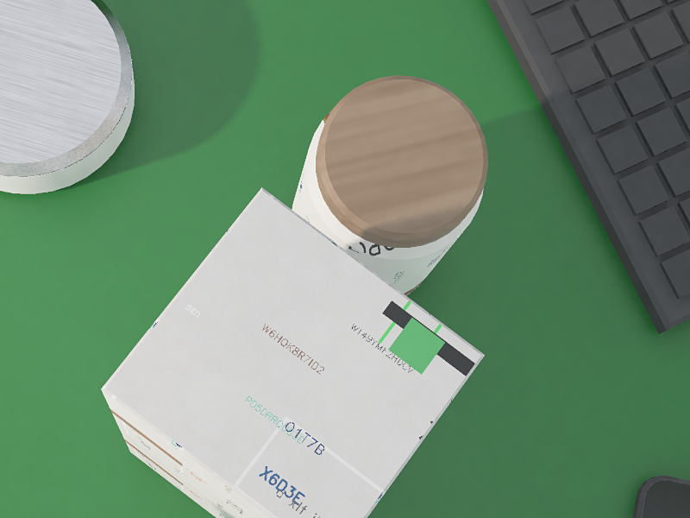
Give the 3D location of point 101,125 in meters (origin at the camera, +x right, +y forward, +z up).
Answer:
(-0.094, 0.551, 0.051)

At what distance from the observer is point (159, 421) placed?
0.366 meters

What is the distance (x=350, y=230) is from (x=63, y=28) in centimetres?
15.7

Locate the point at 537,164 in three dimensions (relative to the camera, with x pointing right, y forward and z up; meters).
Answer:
(0.081, 0.604, 0.040)

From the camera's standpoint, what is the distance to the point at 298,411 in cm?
37.0

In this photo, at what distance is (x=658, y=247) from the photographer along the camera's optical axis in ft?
1.915

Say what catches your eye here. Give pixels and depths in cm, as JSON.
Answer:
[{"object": "jar", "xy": [395, 176], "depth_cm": 47.4}]

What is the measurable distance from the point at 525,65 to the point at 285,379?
0.899 feet

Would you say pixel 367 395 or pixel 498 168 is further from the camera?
pixel 498 168

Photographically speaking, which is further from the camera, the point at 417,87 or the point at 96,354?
the point at 96,354

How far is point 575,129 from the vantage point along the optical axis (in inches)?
23.39

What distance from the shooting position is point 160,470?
1.734 feet

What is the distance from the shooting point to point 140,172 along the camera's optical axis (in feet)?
1.918

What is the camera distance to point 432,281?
588 millimetres

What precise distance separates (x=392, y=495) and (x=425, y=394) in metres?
0.201

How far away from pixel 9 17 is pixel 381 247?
18.2cm

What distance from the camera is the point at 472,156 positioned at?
47.9 centimetres

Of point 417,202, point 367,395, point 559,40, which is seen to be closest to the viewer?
point 367,395
